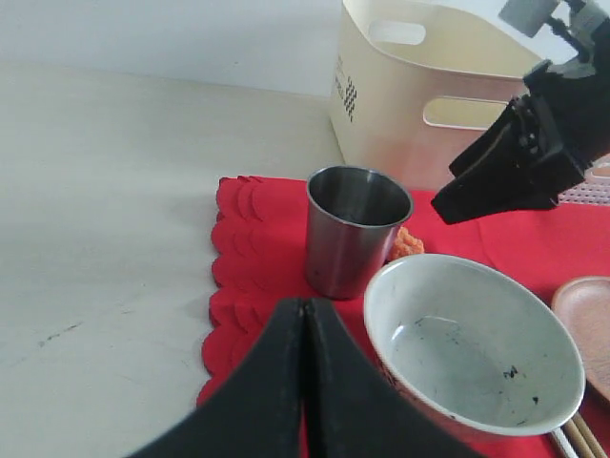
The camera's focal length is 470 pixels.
How far is the surface at (537, 282) located from the surface at (213, 112)?
A) 864 mm
B) 1842 mm
C) 405 mm

C

How far is the surface at (332, 292) located from the surface at (499, 314)?
A) 45 mm
B) 71 mm
C) 111 mm
D) 174 mm

C

How far is the surface at (456, 377) located from the surface at (209, 354)?
A) 93 mm
B) 157 mm

B

Depth reading at the surface at (332, 292)?
A) 104 mm
B) 187 mm
C) 58 mm
D) 337 mm

D

the depth at the surface at (456, 377)?
A) 66 mm
B) 301 mm
C) 142 mm

B

The surface at (213, 112) — depth?
A) 392 mm
B) 586 mm

B

I'm trying to tell which is farther from the camera, the surface at (537, 282) or the surface at (209, 354).
A) the surface at (209, 354)
B) the surface at (537, 282)

B

